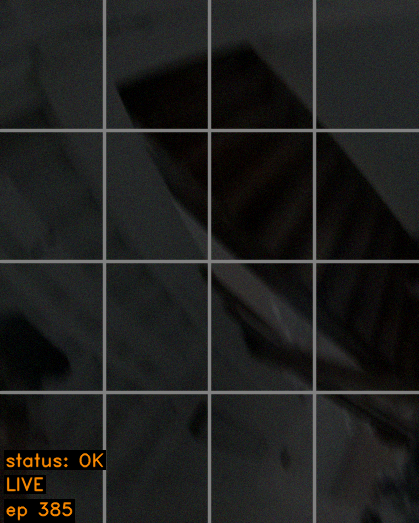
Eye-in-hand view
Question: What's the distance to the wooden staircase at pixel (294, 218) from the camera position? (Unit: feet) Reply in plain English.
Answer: It's 4.3ft away.

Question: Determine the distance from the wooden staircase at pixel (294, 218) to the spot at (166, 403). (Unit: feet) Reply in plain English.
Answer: Looks like 4.1ft.

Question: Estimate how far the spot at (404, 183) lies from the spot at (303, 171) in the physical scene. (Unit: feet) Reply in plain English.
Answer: Around 2.8ft, point to point.

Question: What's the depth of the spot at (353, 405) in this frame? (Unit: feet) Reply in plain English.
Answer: 6.4ft, roughly.

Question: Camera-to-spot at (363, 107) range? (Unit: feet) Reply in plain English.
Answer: Approximately 4.6ft.

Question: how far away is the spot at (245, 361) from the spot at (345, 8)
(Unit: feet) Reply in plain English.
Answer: Roughly 10.1ft in a straight line.

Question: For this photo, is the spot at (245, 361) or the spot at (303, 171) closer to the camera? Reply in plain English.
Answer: The spot at (303, 171) is in front.

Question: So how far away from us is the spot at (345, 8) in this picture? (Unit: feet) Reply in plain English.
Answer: Approximately 4.4ft.

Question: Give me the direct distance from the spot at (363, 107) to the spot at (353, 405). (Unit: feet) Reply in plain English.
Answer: Estimated: 8.1ft.

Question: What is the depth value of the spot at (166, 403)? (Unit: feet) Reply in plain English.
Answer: Close to 4.8ft.

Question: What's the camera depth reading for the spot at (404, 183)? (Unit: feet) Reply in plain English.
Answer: Approximately 5.1ft.

